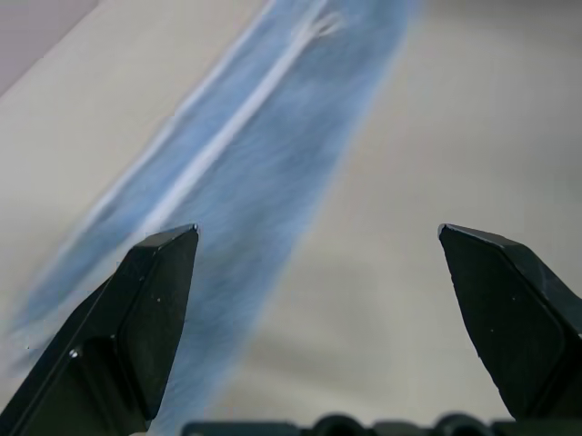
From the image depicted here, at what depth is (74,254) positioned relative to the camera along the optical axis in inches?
6.71

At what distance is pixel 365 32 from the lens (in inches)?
9.49

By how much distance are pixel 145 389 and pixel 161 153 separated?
15.6 cm

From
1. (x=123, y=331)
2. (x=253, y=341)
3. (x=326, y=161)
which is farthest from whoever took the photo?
(x=326, y=161)

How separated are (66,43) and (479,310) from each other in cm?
30.2

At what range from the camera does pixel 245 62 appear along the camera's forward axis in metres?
0.232

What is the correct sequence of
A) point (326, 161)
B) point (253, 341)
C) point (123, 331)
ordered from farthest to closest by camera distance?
point (326, 161), point (253, 341), point (123, 331)

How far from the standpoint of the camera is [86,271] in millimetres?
166

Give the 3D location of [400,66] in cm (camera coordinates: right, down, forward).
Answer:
(7.0, -9.8, 22.7)

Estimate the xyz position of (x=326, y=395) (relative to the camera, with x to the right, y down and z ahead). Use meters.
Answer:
(0.014, 0.068, 0.138)

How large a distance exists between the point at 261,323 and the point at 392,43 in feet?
0.654

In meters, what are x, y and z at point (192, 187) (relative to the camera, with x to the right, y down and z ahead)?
(-0.051, -0.017, 0.186)

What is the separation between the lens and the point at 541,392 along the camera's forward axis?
6.4 cm

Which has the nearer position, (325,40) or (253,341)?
(253,341)

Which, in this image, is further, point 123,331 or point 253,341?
point 253,341

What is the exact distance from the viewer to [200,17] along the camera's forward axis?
0.259 metres

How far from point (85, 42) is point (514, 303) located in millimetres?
298

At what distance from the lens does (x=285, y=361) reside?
0.479ft

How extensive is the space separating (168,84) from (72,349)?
0.673 ft

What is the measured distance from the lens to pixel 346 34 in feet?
0.786

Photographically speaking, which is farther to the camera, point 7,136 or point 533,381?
point 7,136

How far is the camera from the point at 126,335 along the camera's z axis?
61 millimetres

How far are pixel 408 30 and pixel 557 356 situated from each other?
0.242 metres
